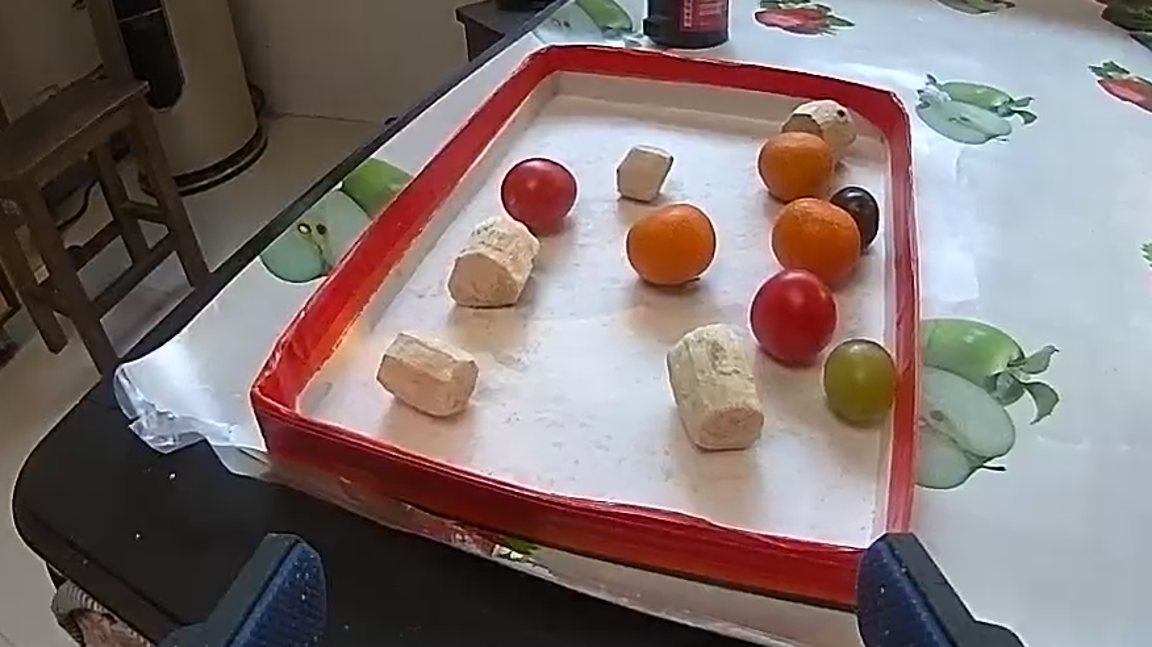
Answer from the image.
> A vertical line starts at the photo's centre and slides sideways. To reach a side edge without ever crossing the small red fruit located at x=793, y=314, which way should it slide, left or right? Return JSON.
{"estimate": "left"}
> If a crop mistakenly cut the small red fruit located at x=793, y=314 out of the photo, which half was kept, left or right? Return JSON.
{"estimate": "left"}
